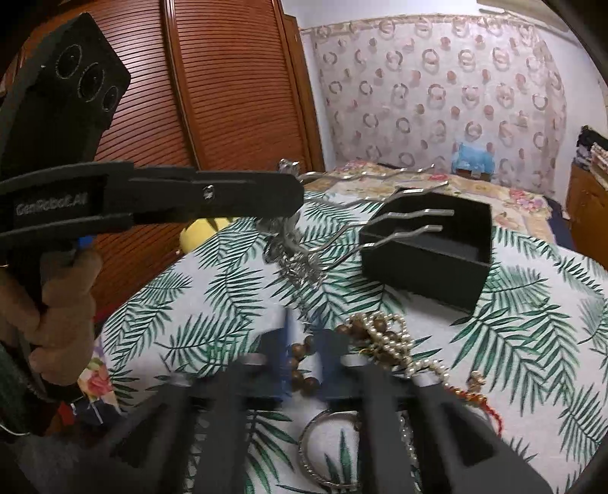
(1) Please tell me whether the spot at pixel 354,121 or the spot at pixel 479,206 is farther from the camera.
[A] the spot at pixel 354,121
[B] the spot at pixel 479,206
Solution: [A] the spot at pixel 354,121
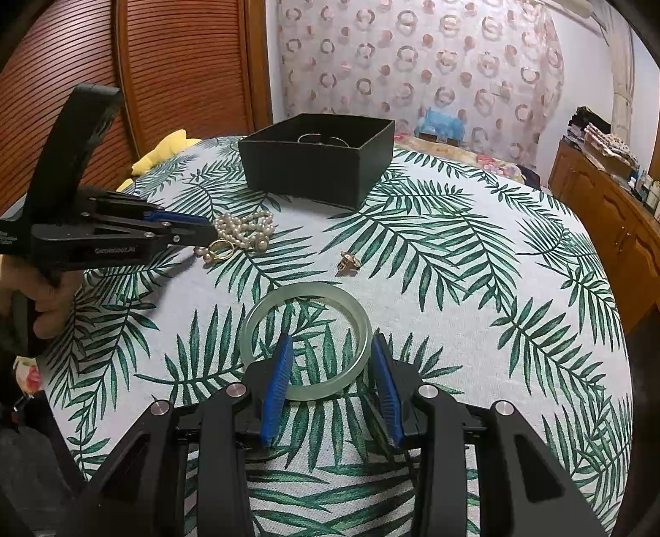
(2) Please tell me whether the spot at pixel 209,343 or the spot at pixel 196,413 is farther from the camera.
[A] the spot at pixel 196,413
[B] the spot at pixel 209,343
Solution: [B] the spot at pixel 209,343
